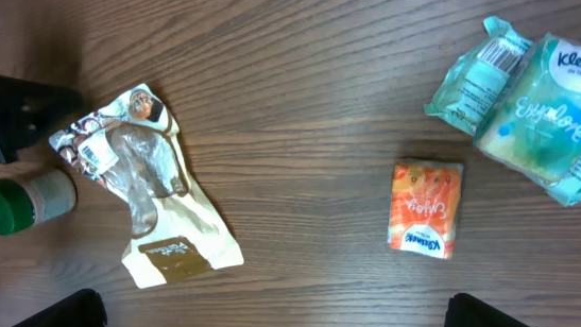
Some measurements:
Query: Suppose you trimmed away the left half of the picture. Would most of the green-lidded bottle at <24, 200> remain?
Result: No.
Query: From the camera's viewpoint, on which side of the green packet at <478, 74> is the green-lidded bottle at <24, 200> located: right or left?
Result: Left.
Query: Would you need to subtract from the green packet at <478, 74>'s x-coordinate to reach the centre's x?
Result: Yes.
